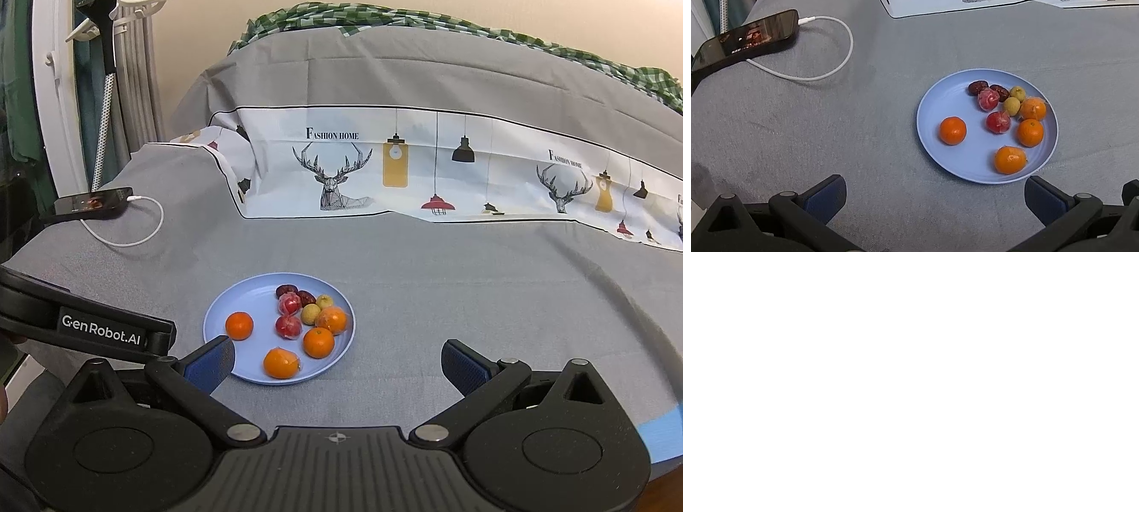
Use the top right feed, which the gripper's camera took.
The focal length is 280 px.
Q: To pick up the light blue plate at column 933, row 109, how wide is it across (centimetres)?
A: 19.8 centimetres
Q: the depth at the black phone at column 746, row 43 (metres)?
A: 0.271 metres
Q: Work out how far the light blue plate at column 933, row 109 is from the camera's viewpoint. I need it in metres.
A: 0.399 metres
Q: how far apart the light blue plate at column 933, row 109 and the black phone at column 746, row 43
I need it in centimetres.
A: 27.5 centimetres
